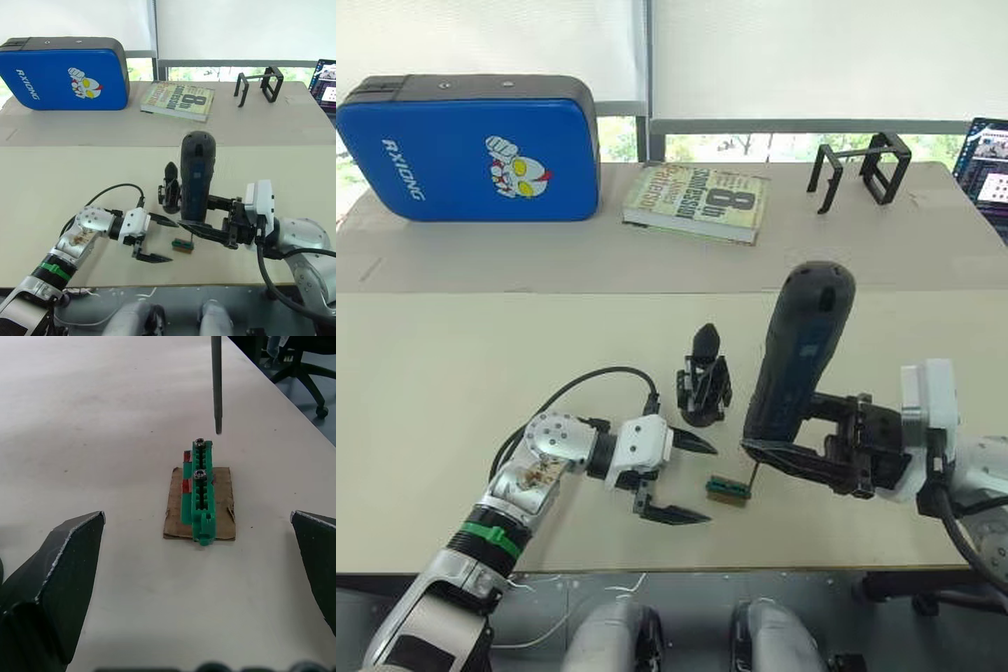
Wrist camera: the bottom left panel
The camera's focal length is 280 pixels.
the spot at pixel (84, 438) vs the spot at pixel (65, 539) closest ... the spot at pixel (65, 539)
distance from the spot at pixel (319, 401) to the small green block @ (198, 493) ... 151.1 centimeters
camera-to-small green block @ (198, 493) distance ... 10.7 centimeters
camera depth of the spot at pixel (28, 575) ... 6.2 centimeters
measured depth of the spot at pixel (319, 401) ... 132.5 centimeters
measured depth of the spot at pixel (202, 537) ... 10.1 centimeters
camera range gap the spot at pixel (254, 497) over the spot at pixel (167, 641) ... 3.6 centimeters
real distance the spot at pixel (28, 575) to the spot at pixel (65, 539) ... 1.3 centimeters
